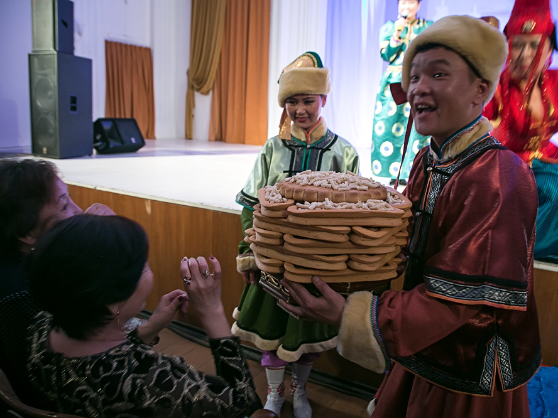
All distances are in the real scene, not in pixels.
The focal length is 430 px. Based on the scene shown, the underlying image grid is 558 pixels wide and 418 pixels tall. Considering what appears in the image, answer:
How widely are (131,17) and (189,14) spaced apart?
1264 millimetres

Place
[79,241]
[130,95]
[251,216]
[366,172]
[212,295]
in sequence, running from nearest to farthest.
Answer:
[79,241], [212,295], [251,216], [366,172], [130,95]

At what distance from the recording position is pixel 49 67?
4630 millimetres

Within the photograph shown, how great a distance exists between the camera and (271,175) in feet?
5.69

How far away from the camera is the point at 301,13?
21.1ft

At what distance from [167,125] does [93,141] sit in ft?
11.7

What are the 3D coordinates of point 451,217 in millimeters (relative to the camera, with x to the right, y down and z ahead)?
(331, 16, 810)

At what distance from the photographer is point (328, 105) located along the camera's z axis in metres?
6.37

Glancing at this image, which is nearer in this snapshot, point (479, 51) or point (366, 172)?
point (479, 51)

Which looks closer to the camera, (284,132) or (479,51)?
(479,51)

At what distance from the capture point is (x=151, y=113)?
8.59 meters

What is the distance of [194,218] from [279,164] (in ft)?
2.71

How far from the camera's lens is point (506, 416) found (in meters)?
0.85

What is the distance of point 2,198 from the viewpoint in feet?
3.73

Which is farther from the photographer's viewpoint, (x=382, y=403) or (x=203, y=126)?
(x=203, y=126)

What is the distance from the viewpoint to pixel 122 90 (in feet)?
26.1

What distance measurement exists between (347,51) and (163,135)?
4.53 metres

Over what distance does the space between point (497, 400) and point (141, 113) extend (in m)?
8.40

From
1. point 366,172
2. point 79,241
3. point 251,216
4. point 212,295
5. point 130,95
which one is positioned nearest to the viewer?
point 79,241

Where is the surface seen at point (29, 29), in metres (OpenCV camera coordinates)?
(-3.55, -2.55, 6.17)

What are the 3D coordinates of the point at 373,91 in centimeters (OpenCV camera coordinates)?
(131, -163, 587)

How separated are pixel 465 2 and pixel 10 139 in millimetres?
6206

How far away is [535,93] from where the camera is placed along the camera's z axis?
1.61 metres
